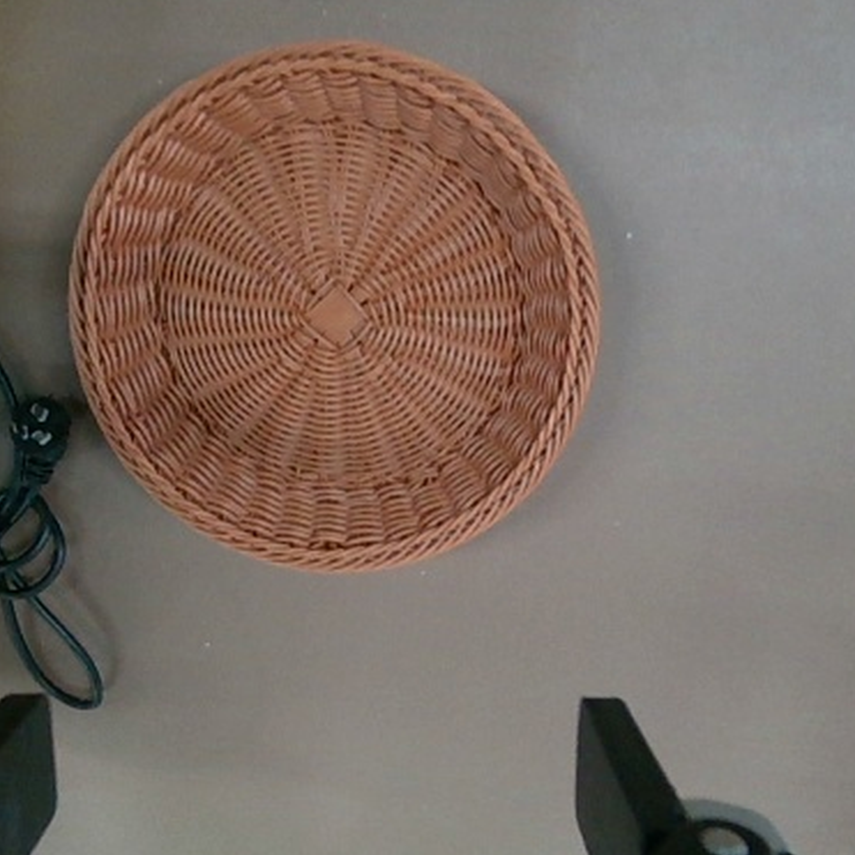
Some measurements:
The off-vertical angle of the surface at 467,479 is 30°.
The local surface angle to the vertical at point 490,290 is 82°.
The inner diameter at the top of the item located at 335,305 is 0.274 metres.
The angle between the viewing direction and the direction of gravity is 17°.
